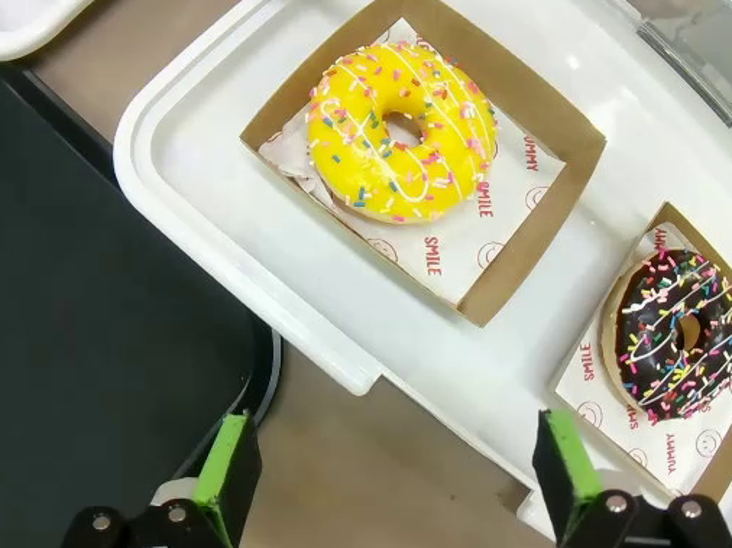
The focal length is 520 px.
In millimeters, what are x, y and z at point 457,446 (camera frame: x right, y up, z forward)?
(47, -89, 257)

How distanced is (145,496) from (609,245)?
28.7 centimetres

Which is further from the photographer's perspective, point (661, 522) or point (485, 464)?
point (485, 464)

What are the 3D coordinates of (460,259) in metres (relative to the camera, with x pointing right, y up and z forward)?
(0.048, 0.007, 0.261)

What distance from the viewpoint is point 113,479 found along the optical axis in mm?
231

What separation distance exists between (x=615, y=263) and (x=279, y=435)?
207 mm

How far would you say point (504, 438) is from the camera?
0.25 m

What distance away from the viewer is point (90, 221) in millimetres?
247

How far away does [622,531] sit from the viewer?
0.08 metres

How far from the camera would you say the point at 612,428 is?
0.849 feet

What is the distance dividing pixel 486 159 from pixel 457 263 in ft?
0.18

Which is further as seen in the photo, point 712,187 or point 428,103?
point 712,187

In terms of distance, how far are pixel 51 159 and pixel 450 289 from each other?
8.96 inches

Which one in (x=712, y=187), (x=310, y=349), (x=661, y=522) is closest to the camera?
(x=661, y=522)

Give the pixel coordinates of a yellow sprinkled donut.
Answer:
[404, 135]

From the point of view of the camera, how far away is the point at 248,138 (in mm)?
235

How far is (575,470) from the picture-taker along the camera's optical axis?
0.10 m

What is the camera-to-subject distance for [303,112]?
0.820 feet
